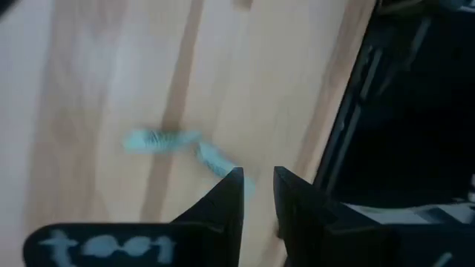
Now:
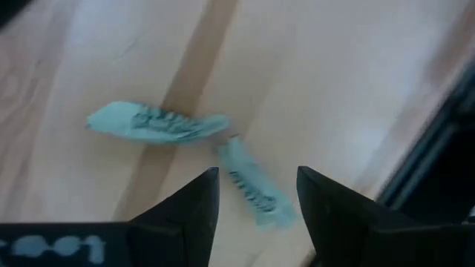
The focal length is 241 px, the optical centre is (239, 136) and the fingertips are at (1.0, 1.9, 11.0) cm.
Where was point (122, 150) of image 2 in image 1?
[141, 158]
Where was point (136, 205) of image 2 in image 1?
[154, 195]
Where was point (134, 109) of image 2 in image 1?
[147, 134]
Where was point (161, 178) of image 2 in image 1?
[166, 173]
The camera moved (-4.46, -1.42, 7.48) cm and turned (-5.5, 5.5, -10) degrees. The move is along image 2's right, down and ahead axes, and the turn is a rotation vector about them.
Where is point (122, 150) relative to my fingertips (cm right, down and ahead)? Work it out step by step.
In image 1: (141, 158)
Lens distortion: too large to triangulate
Depth ≈ 11.5 cm
Right of the camera = (x − centre x) × depth ÷ focal length = (122 − 239) × 11.5 ÷ 241 = -5.6 cm
Down from the camera = (y − centre y) × depth ÷ focal length = (150 − 136) × 11.5 ÷ 241 = 0.7 cm
Offset = (right, down, depth) − fingertips = (-5.6, 0.7, 11.5) − (1.0, 1.9, 11.0) = (-6.6, -1.2, 0.5) cm
Between the fingers? no
